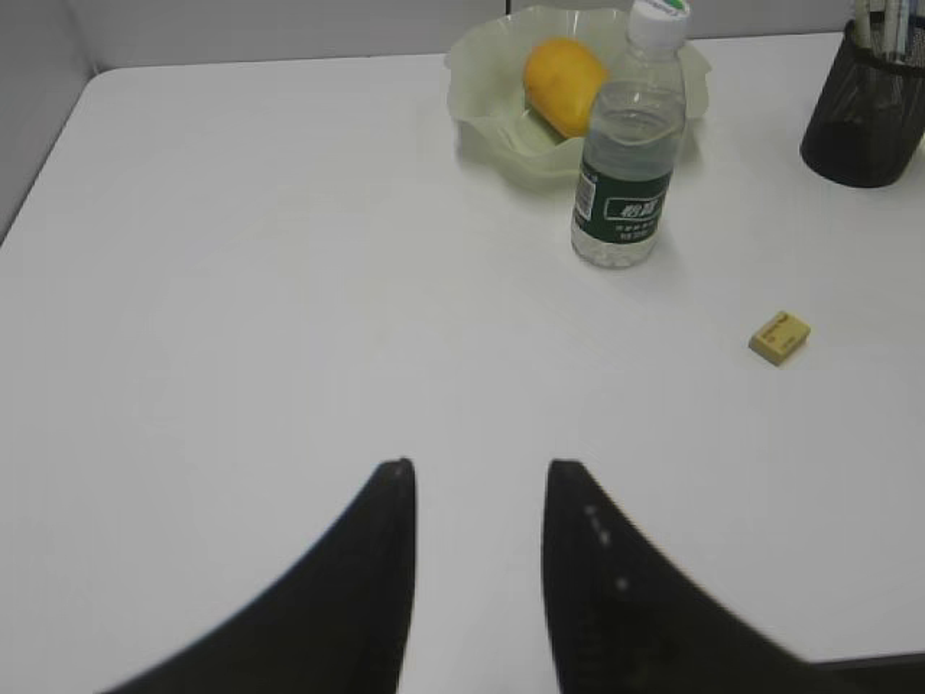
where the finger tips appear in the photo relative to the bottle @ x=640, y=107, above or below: below
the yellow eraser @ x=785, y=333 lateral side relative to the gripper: right
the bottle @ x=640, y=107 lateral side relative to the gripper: right
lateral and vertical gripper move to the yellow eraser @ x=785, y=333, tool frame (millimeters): right: 193, down: 88
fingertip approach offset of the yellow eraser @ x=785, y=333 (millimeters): 309
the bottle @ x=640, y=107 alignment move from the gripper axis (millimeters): right: 98, up: 44
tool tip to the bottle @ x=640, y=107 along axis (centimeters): 32.9
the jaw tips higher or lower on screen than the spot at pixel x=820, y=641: higher
